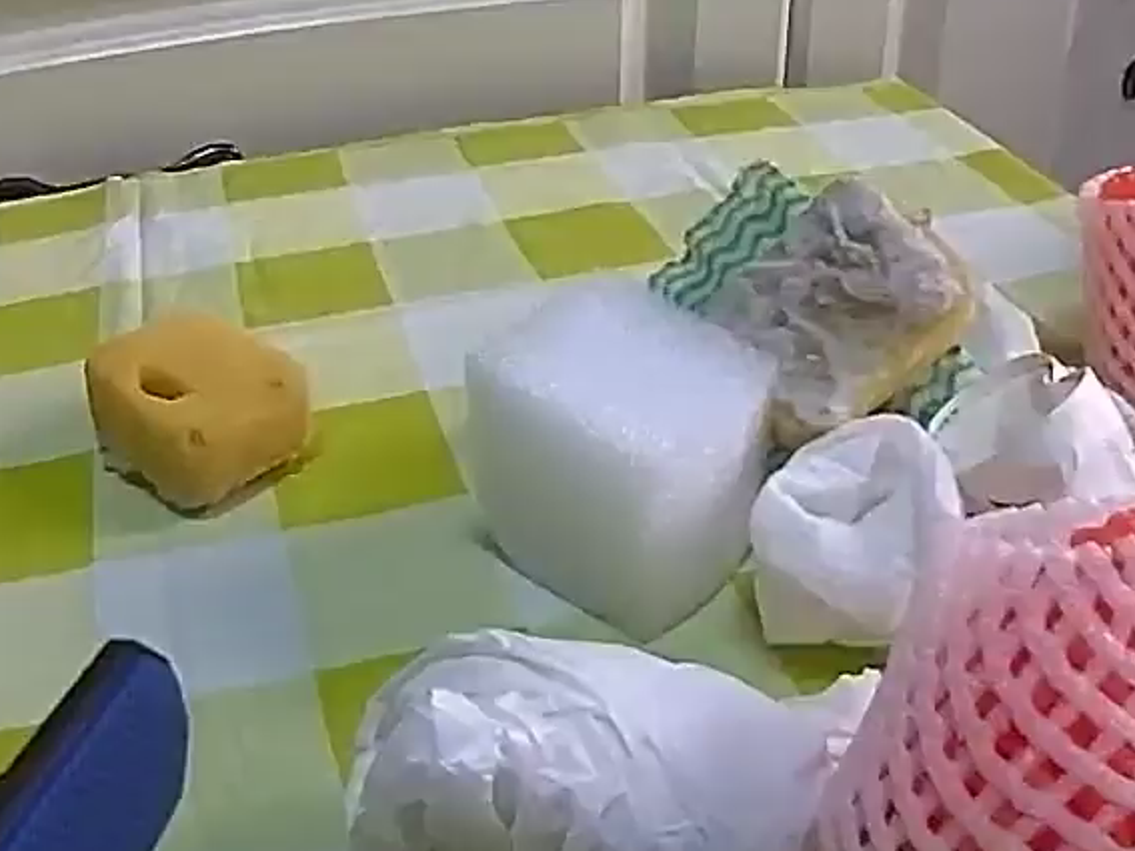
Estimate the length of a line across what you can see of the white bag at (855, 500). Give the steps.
True span ≈ 5.5 cm
Edge pixels: (855, 423), (855, 643)
Span in the image = 643 - 423 = 220 px
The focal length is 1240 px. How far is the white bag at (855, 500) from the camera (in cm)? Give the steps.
Depth = focal length × true span / span in the image = 1240 × 5.5 / 220 = 31.0 cm
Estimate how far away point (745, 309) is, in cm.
32.2
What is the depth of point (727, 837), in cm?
21.1
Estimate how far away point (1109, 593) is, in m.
0.19
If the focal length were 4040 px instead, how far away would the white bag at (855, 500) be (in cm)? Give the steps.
Depth = focal length × true span / span in the image = 4040 × 5.5 / 220 = 101.0 cm
